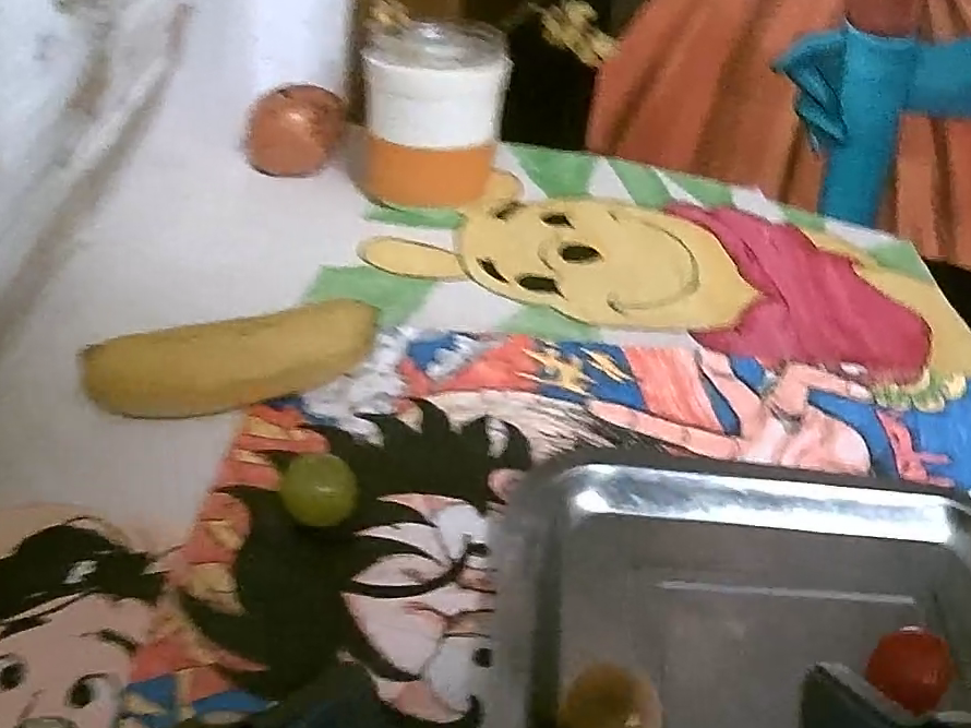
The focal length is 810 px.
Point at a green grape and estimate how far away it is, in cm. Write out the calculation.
Position in the image: (316, 488)
Opposite edges: (318, 454), (318, 528)
Apparent size = 528 - 454 = 74 px
Real size ≈ 2.6 cm
Distance = focal length × real size / apparent size = 810 × 2.6 / 74 = 28.5 cm
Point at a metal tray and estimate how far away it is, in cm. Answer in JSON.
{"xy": [710, 577], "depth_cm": 28.7}
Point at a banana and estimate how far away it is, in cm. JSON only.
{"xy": [195, 370], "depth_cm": 29.1}
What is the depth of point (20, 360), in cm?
30.2
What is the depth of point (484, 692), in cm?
23.9
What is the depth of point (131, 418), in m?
0.297
